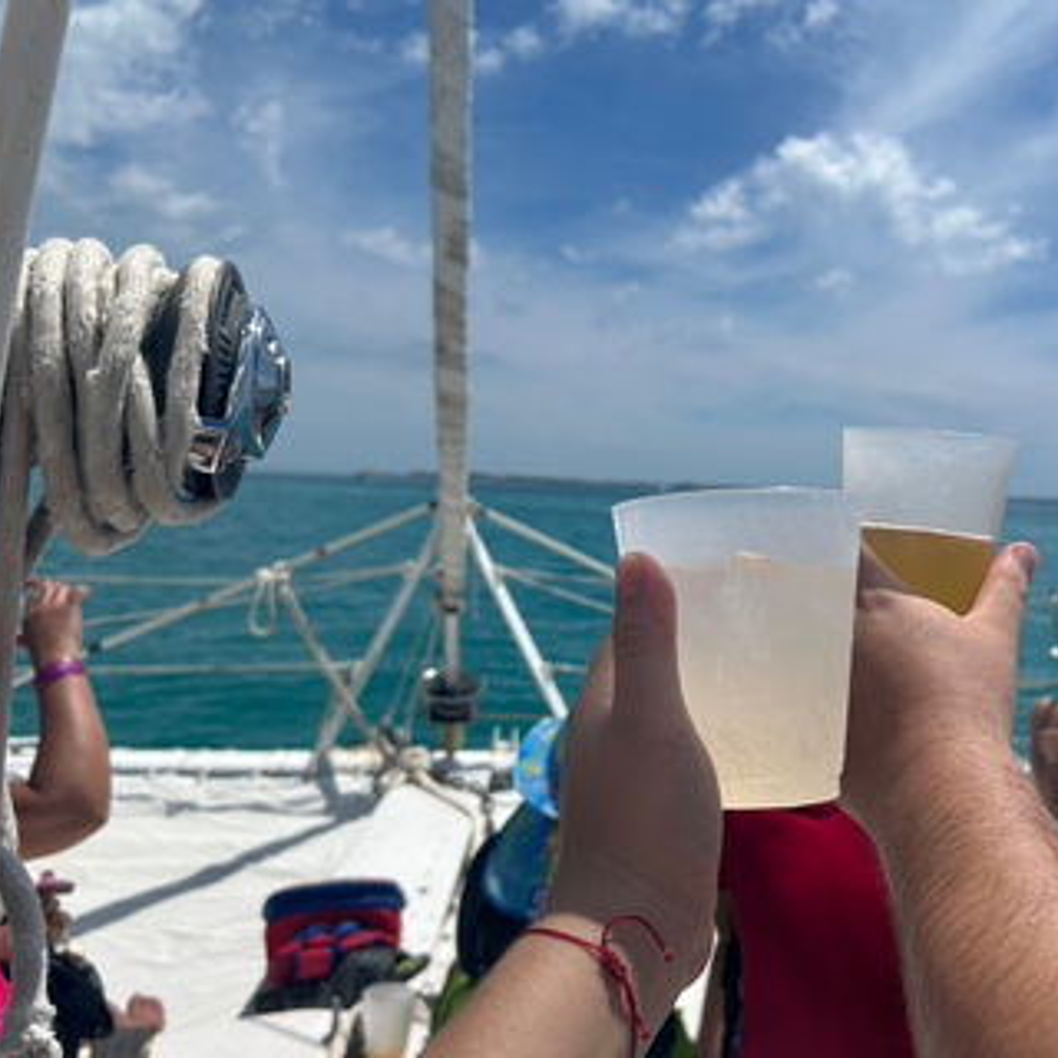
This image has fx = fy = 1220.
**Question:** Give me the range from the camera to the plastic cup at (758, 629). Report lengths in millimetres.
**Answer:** 400

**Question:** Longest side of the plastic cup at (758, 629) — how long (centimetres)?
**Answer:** 10.5

